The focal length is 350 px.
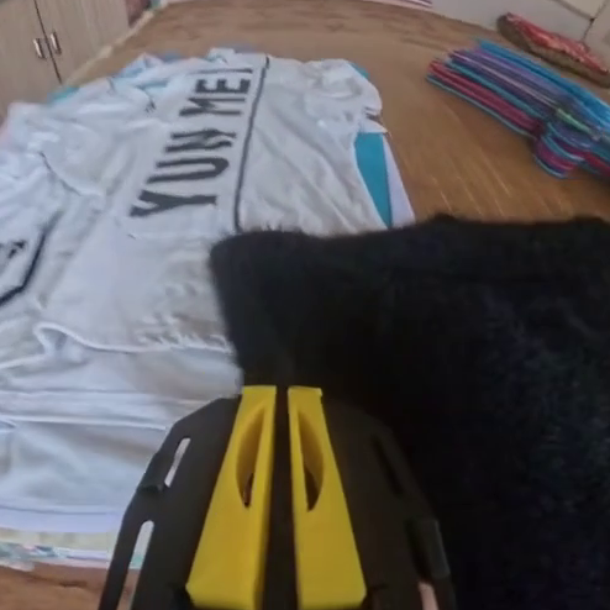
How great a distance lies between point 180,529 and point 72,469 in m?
0.167

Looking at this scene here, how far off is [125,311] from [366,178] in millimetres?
262

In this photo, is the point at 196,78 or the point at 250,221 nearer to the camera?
the point at 250,221

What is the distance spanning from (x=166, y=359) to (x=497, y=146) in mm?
530

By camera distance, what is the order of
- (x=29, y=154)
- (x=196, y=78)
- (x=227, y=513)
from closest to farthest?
1. (x=227, y=513)
2. (x=29, y=154)
3. (x=196, y=78)

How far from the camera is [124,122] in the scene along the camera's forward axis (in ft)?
1.378

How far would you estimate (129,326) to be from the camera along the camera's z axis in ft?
0.745

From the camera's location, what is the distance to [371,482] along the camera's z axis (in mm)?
76

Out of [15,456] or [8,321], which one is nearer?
[15,456]

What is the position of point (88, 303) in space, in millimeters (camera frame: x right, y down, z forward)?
(-152, -7, 220)

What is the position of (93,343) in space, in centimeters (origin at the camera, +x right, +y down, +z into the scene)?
(-14.0, 2.0, 20.6)

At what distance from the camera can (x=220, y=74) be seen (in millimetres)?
498

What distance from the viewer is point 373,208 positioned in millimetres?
326

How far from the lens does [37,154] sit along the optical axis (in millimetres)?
384

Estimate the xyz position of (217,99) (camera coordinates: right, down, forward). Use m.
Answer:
(-0.119, -0.302, 0.462)

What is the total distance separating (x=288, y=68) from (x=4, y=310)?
0.520 m

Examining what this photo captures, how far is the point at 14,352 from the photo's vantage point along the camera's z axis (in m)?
0.211

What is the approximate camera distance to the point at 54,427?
7.06 inches

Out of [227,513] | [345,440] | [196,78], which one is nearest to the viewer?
[227,513]

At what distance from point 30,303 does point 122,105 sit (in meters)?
0.369

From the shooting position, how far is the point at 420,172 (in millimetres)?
381

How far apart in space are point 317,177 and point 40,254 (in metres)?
0.277

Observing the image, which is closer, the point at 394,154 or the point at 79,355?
the point at 79,355
